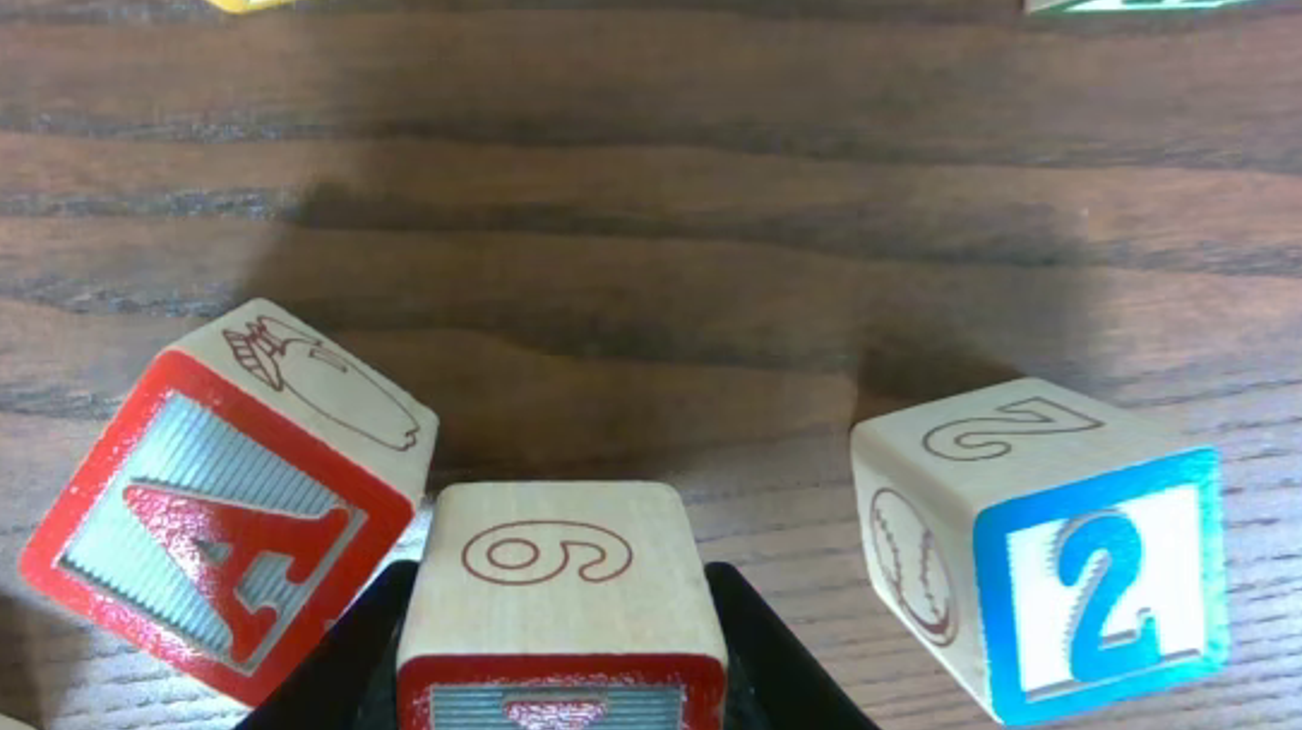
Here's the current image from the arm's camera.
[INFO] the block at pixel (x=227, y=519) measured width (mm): 30
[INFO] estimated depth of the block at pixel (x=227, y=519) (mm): 80
